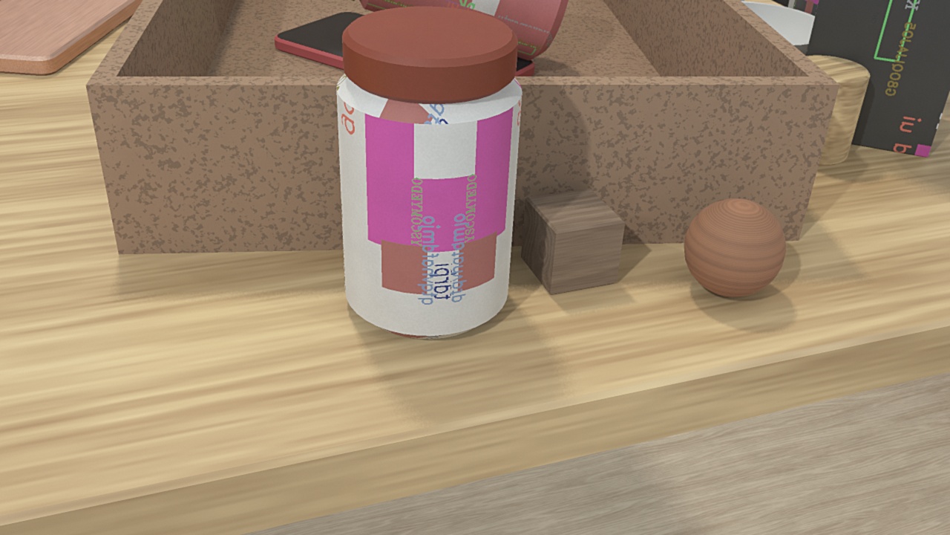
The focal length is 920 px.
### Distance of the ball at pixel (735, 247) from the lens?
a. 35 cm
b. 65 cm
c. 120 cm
a

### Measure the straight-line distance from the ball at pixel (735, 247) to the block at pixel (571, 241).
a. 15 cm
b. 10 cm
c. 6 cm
c

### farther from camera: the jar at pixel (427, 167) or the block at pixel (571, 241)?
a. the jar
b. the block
b

